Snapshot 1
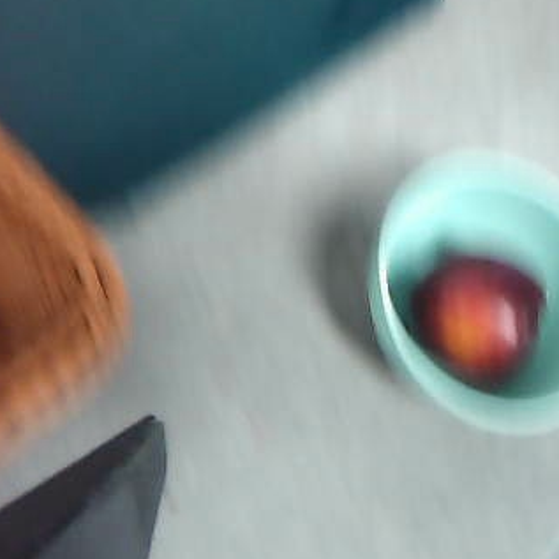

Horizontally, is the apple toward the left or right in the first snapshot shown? Right
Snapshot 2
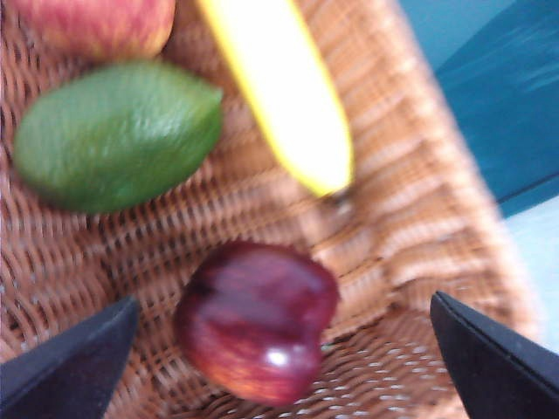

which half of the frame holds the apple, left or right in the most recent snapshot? Left
